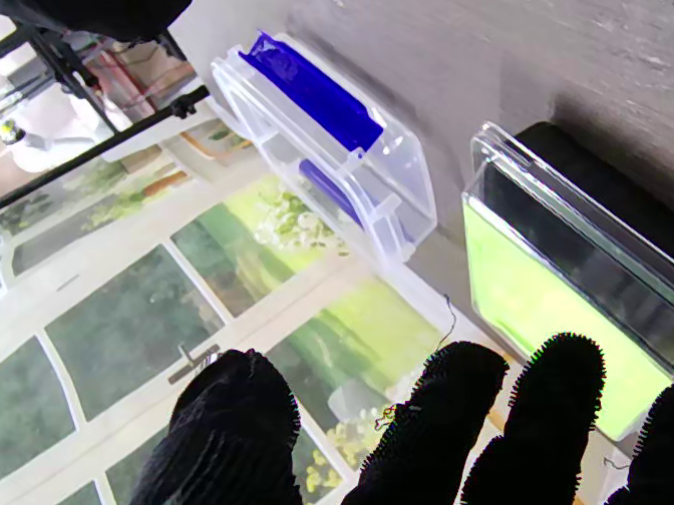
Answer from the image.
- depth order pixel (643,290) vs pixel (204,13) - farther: Pixel (204,13).
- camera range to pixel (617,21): 183 mm.
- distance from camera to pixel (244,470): 84 mm.
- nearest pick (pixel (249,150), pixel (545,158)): Pixel (545,158).
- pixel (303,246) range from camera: 769 mm.
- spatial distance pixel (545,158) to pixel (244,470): 194 mm.
